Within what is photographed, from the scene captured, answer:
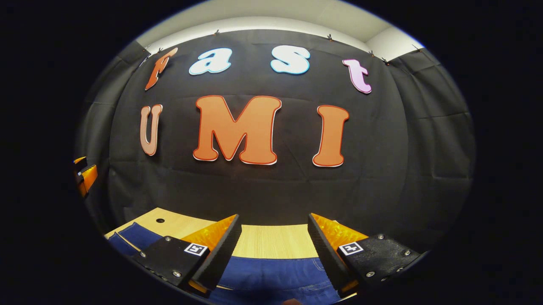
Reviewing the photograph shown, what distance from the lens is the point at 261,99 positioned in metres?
0.457

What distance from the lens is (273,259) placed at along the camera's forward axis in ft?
1.110

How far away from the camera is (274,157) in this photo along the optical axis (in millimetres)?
504

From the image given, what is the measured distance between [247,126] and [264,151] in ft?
0.389

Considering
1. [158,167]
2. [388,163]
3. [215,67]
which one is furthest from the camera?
[388,163]

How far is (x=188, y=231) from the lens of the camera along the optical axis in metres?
0.433

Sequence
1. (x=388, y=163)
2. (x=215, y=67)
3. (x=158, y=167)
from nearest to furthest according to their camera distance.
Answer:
(x=215, y=67) → (x=158, y=167) → (x=388, y=163)

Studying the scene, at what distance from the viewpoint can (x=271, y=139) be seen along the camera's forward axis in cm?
48.8

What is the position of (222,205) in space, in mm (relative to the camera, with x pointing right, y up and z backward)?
(-222, -247, -543)

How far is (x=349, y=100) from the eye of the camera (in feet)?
1.613

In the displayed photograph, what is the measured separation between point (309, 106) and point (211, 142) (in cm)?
40.5

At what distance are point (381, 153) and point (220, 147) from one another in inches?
30.53

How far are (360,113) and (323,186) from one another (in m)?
0.427

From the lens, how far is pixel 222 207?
546 millimetres

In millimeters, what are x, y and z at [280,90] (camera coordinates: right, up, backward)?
(30, 288, -459)

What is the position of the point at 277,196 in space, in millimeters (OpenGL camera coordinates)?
(23, -189, -547)

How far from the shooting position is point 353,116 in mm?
507

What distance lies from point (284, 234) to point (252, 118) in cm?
57.4

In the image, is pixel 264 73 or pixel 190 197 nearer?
pixel 264 73

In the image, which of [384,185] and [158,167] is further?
[384,185]

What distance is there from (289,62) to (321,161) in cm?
50.0

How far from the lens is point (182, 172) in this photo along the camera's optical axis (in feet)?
1.621

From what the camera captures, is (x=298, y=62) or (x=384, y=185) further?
(x=384, y=185)
